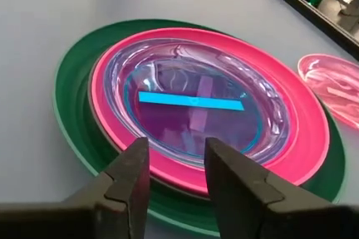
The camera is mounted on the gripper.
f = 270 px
Q1. What's the depth of the large green plate at (75, 66) in this frame (m)? Leave out the unit.
A1. 0.225

Q2. For the fingers to point straight at the large green plate at (75, 66), how much horizontal and vertical travel is needed (m)? Leave out the unit. Positive means right and up.
A2. -0.078, 0.009

